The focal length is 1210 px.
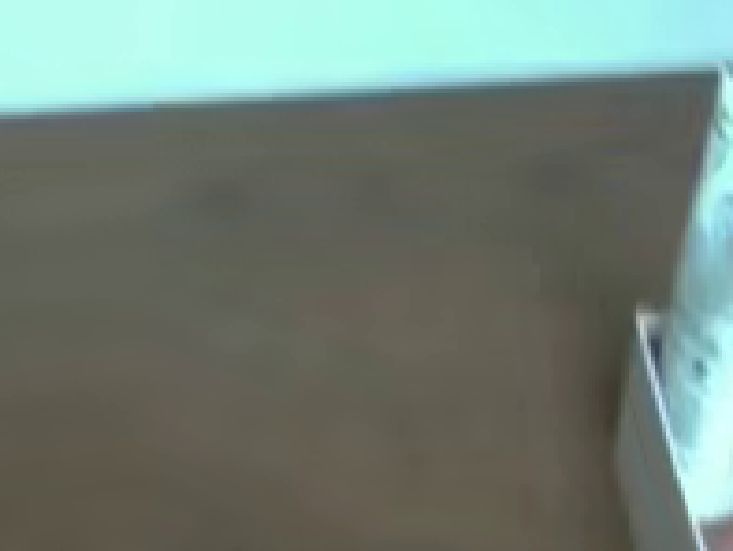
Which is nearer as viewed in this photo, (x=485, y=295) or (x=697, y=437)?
(x=697, y=437)

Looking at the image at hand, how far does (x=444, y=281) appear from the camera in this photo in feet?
2.116

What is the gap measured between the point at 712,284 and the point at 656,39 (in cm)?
38.1

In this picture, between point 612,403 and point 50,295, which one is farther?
point 50,295

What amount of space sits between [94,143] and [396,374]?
26.8 cm

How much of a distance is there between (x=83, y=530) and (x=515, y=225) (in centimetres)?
28.8

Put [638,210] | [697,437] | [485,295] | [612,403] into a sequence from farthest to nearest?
[638,210] > [485,295] > [612,403] > [697,437]

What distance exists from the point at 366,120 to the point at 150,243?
0.165m

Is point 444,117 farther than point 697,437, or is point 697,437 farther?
point 444,117

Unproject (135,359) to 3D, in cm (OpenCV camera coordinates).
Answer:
(-11.5, 4.2, 60.9)

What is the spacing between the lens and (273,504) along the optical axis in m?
0.540

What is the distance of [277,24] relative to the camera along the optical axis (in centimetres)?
74.2

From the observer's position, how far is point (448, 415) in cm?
57.6

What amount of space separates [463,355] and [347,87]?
0.242 meters

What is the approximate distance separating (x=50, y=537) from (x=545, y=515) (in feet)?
0.708

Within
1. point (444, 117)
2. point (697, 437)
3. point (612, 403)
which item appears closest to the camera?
point (697, 437)

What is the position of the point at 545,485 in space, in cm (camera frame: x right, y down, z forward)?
(8.0, 9.4, 54.2)

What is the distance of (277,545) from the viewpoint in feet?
1.721

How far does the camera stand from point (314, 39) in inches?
29.54

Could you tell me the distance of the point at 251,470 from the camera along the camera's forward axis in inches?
21.83

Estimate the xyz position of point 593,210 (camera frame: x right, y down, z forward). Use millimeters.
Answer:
(129, -37, 684)

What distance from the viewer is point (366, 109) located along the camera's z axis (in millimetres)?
761

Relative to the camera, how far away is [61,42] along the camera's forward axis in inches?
29.10
